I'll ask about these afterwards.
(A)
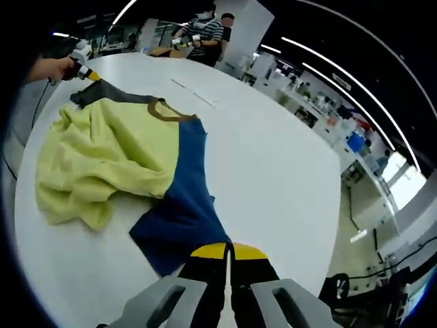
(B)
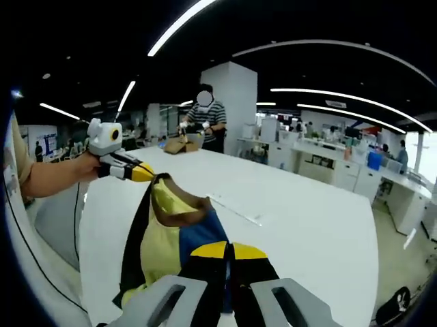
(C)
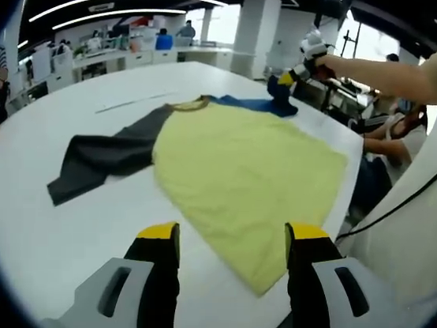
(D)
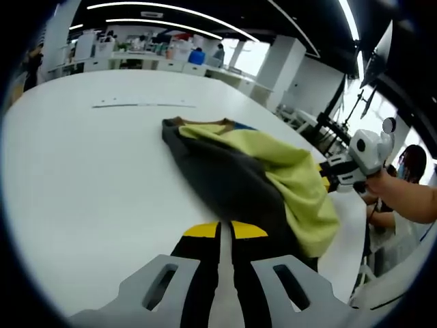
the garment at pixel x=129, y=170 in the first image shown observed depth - 12.3 centimetres
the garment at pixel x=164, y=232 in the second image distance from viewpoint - 14.1 centimetres
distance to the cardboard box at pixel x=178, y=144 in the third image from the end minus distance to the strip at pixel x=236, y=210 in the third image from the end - 88.2 centimetres
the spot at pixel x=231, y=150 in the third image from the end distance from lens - 289.4 centimetres
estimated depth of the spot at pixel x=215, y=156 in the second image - 127.2 centimetres
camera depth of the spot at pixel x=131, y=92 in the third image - 48.1 centimetres
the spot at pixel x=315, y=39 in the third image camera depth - 30.4 centimetres
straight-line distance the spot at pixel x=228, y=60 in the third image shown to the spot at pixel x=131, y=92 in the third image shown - 278.8 centimetres
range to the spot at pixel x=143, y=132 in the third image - 30.6 centimetres
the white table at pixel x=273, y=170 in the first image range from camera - 28.3 centimetres
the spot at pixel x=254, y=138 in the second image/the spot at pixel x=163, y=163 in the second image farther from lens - the spot at pixel x=254, y=138 in the second image
